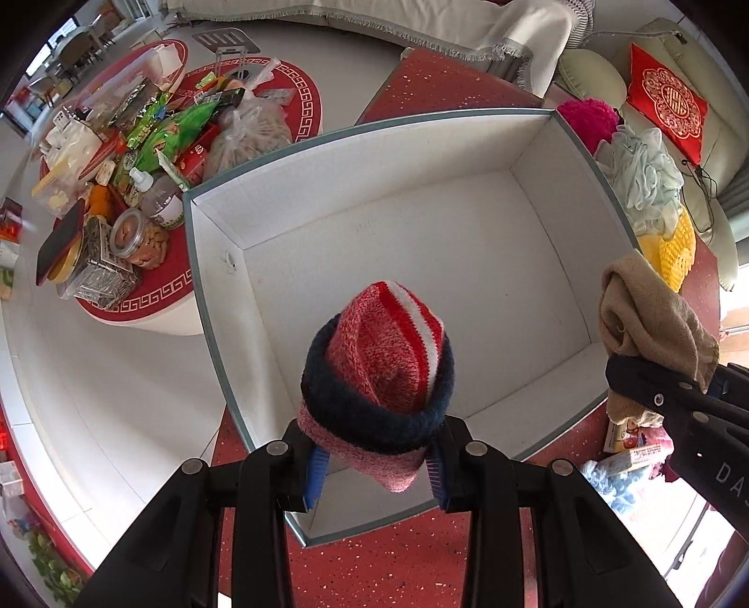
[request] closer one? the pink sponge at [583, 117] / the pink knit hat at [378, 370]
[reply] Going with the pink knit hat.
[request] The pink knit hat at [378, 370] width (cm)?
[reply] 4.4 cm, roughly.
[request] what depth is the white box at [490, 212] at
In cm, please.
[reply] I'd say 24.5 cm.
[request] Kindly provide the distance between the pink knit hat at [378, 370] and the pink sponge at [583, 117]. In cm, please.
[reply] Looks like 37.4 cm.
